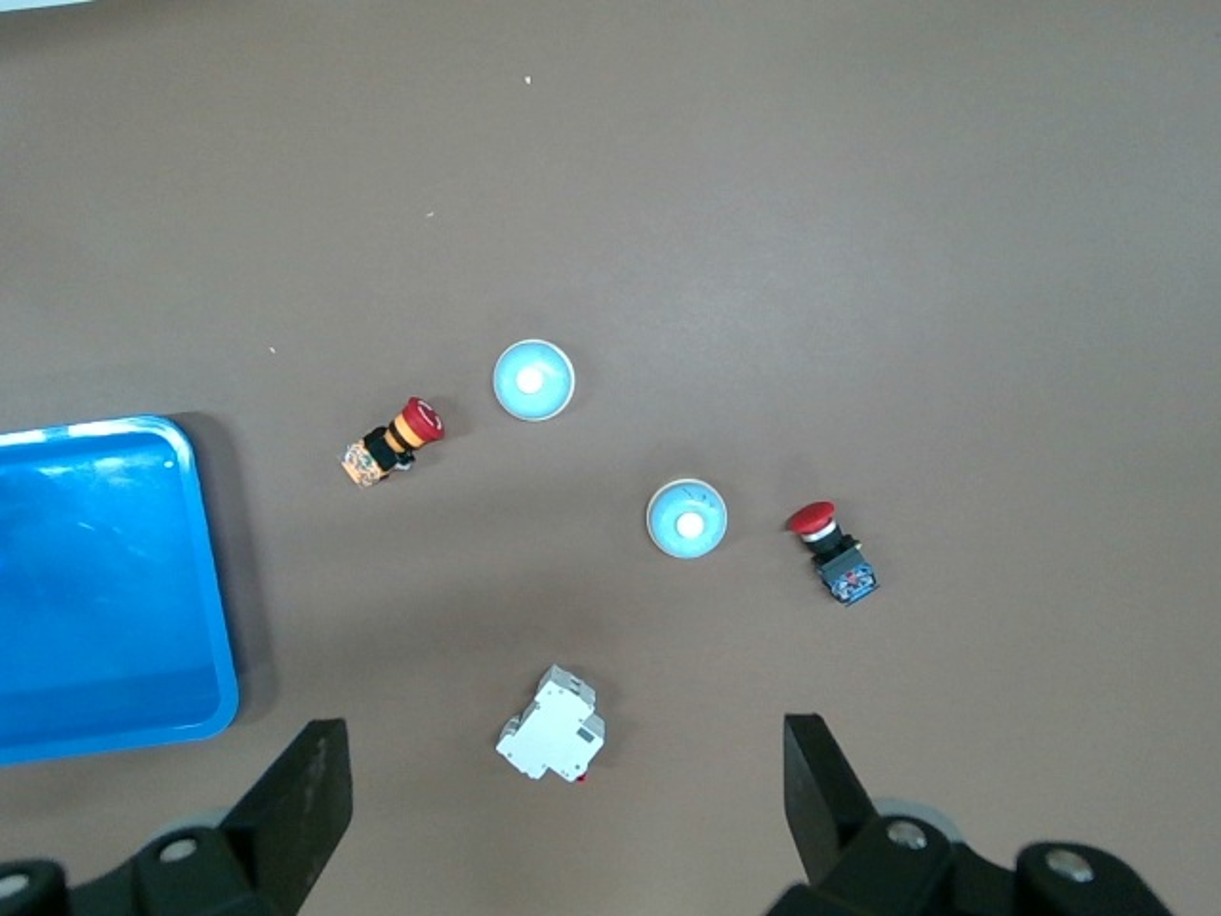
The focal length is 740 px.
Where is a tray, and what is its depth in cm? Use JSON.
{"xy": [117, 659], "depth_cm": 61.2}
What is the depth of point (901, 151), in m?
0.57
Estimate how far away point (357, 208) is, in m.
0.58
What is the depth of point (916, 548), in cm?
59.7
